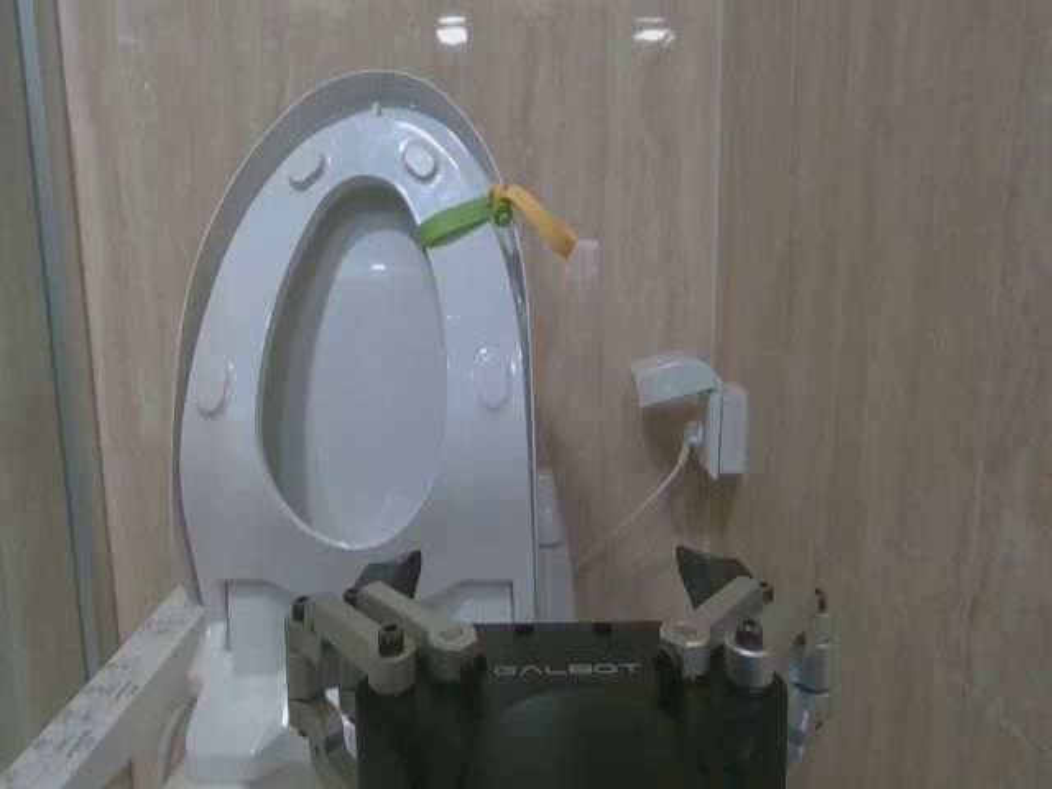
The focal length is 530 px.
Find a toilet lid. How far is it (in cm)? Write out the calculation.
Position in the image: (355, 362)
Opposite edges: (179, 341), (526, 330)
Size in pixels = √((526 − 179)² + (341 − 330)²) = 347 px
Real size ≈ 36.9 cm
Depth = focal length × real size ÷ size in pixels = 530 × 36.9 ÷ 347 = 56.4 cm
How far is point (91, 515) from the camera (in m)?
0.922
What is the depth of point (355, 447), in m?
0.613
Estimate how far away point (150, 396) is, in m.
0.915
